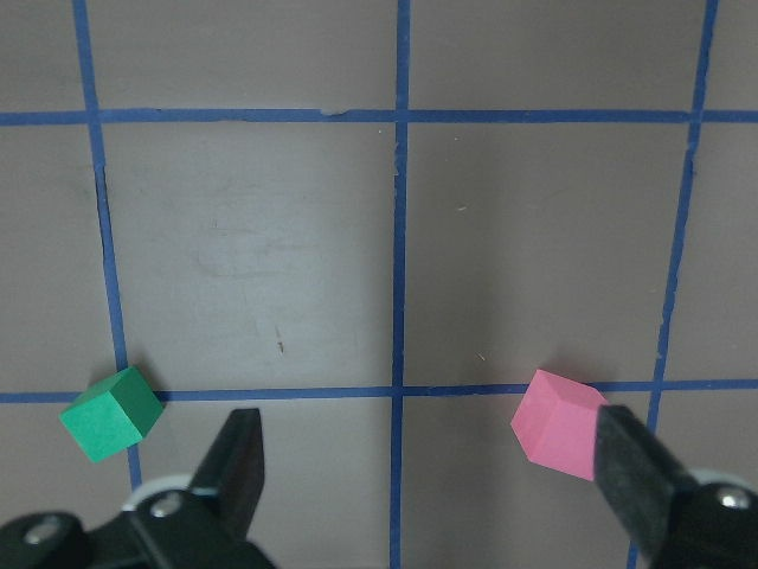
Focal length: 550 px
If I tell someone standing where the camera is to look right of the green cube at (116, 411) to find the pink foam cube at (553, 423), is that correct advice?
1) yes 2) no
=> 1
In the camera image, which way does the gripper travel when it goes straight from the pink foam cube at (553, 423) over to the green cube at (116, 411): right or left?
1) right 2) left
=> 2
